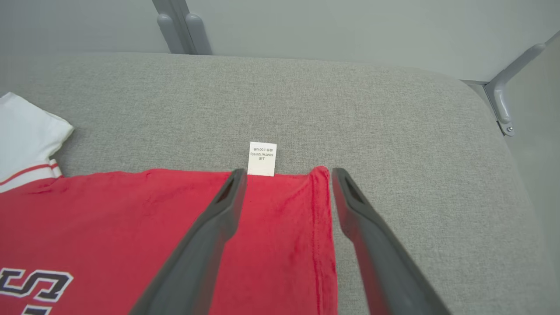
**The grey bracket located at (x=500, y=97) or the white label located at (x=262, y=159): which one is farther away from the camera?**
grey bracket

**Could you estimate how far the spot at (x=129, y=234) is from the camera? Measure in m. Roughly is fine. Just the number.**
0.19

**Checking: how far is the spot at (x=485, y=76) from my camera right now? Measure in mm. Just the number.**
673

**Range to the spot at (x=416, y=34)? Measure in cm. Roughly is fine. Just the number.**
55

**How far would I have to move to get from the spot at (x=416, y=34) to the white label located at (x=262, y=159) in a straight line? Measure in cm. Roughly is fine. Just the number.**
59

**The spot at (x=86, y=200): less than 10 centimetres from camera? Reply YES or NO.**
NO

